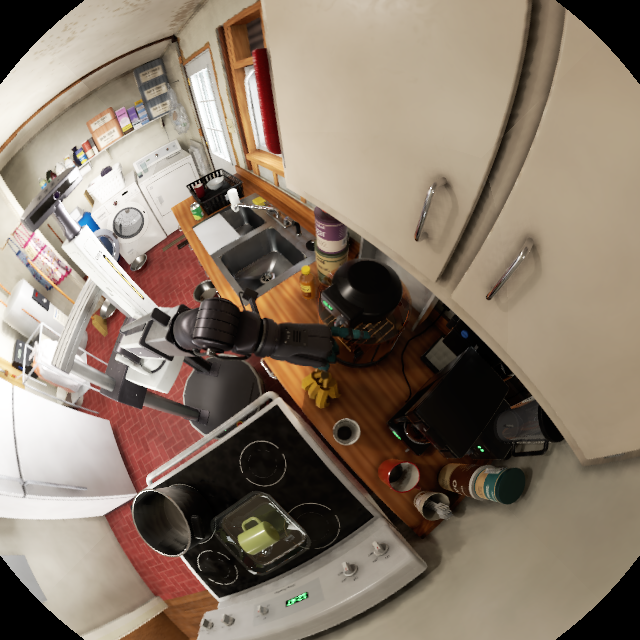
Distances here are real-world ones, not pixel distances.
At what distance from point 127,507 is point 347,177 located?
274.5 centimetres

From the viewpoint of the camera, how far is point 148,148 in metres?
2.154

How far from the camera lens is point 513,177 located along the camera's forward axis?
0.178m

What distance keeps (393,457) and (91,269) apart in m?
1.198

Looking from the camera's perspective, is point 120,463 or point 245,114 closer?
point 245,114

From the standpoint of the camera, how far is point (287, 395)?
5.602 feet

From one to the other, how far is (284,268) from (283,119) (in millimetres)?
944

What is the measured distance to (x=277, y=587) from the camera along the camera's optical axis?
425 mm

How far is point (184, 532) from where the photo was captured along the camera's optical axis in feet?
1.754

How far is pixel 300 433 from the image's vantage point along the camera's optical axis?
2.452 ft

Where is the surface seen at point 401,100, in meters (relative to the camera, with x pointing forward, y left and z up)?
(0.203, -0.105, 0.282)

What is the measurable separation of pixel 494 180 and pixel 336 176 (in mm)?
297

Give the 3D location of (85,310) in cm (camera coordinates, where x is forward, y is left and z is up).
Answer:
(56.4, 84.0, 3.4)

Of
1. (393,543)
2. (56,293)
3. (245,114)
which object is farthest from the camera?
(56,293)

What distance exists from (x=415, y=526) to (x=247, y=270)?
1464 millimetres

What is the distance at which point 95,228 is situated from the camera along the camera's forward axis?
6.727 feet

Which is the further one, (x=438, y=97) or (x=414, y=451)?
(x=414, y=451)

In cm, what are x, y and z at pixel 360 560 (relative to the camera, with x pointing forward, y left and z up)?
(39.6, -10.7, -63.3)

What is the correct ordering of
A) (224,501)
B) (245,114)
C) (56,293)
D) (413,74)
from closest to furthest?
1. (413,74)
2. (224,501)
3. (245,114)
4. (56,293)

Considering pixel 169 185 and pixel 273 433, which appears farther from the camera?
pixel 169 185

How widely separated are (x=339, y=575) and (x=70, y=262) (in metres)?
4.744

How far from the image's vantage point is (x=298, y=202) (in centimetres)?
125.0

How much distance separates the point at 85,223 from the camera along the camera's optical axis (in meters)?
1.856
